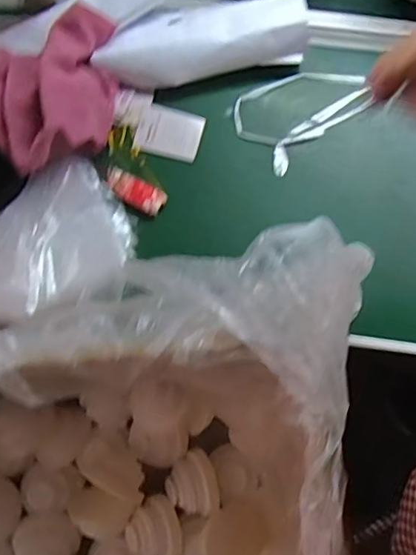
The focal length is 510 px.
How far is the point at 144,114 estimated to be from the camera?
584mm

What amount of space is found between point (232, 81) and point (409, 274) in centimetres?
28.9

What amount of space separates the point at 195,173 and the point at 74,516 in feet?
1.54

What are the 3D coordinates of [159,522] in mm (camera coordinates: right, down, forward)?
(-65, 324, 657)

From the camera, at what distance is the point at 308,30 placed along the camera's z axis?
0.56m

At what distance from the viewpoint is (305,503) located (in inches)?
15.26

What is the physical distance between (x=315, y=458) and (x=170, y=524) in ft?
1.12

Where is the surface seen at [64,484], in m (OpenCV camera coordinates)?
(-0.199, 0.290, 0.705)

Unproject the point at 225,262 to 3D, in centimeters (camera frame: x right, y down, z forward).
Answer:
(1.6, -1.3, 45.7)

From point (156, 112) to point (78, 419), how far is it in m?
0.41

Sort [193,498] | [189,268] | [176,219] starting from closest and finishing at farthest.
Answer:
[189,268] → [176,219] → [193,498]

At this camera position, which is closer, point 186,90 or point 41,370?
point 41,370

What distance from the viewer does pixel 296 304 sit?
41.2cm

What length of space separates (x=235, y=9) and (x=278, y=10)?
48 mm

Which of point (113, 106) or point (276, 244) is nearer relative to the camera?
point (276, 244)

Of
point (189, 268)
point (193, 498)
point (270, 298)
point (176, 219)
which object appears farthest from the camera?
point (193, 498)

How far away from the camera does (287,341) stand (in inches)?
16.17

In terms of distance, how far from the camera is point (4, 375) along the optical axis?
445 millimetres

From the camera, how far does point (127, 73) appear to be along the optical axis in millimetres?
580

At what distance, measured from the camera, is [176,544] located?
0.65 metres

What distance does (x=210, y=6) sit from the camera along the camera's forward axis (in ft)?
1.91

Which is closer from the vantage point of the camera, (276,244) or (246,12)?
(276,244)

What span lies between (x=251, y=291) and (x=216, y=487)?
1.149 ft
